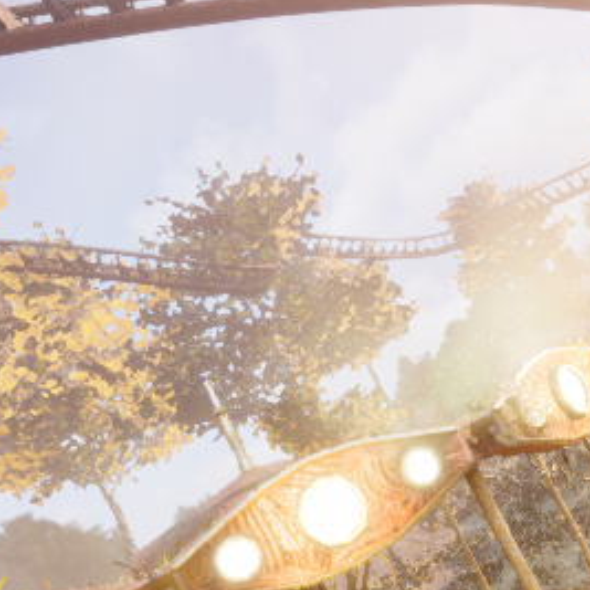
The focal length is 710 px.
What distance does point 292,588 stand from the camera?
142 inches

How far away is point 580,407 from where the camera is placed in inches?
182

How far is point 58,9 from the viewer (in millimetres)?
13109

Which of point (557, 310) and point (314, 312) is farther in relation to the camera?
point (557, 310)

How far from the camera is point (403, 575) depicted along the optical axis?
2133 cm

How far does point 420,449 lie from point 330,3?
10613mm

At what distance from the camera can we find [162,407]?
44.3 m

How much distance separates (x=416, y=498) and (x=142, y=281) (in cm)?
3301

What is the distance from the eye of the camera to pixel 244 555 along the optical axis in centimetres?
362

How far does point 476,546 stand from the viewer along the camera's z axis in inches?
857

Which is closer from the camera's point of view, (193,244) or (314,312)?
(314,312)

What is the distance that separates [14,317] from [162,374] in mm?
7531

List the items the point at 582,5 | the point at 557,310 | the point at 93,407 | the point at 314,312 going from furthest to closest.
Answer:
the point at 557,310, the point at 93,407, the point at 314,312, the point at 582,5

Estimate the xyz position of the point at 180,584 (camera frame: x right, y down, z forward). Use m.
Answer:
(-0.60, 1.52, 3.60)

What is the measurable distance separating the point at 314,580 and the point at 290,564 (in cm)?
16

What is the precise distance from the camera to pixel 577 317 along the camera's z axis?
161 ft

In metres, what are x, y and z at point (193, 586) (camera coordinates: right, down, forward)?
(-0.53, 1.53, 3.59)

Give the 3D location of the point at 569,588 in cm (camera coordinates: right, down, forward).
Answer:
(647, 693, 1505)

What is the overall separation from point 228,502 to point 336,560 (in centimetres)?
267

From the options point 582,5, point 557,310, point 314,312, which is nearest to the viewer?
point 582,5

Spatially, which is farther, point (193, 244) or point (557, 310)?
point (557, 310)

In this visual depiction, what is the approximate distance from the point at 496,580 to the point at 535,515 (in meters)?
4.55

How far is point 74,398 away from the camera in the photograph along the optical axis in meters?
42.5
